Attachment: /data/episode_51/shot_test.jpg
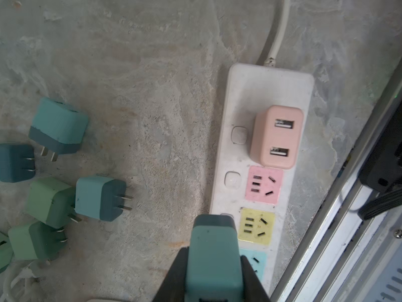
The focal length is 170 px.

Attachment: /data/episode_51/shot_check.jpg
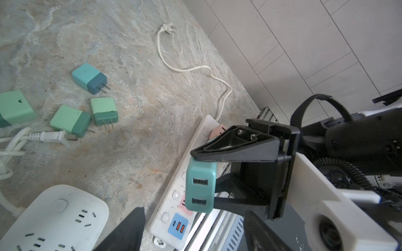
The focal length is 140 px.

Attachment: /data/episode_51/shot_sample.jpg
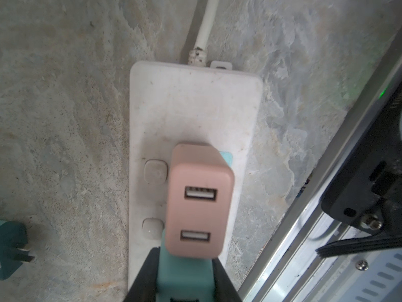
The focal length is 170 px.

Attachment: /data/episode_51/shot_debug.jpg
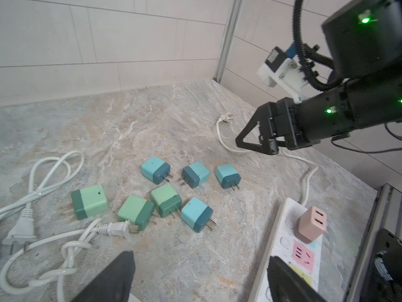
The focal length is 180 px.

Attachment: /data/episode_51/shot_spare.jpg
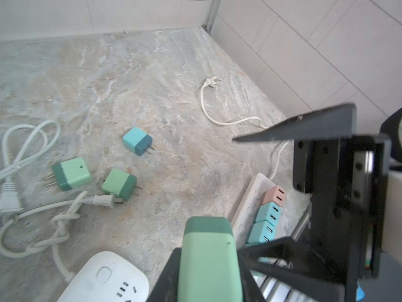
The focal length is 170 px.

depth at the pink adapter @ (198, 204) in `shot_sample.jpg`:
2.6 in.
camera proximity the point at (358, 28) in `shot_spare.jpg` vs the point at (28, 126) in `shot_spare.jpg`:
The point at (28, 126) in `shot_spare.jpg`.
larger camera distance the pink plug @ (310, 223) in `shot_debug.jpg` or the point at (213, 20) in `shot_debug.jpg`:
The point at (213, 20) in `shot_debug.jpg`.
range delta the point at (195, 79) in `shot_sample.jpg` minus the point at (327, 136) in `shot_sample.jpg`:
-2.0 in.
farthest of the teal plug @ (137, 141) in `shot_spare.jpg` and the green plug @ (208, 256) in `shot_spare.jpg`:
The teal plug.
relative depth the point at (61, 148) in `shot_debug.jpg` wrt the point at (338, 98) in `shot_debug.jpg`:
6.4 in.
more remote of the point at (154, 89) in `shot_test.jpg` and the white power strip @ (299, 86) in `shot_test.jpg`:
The point at (154, 89) in `shot_test.jpg`.
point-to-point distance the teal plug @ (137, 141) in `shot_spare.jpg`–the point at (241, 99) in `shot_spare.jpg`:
15.0 in.
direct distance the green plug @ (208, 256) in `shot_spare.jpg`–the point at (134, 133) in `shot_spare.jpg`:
13.0 in.
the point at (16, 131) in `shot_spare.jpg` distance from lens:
12.3 in.
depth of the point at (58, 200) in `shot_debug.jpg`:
11.5 in.
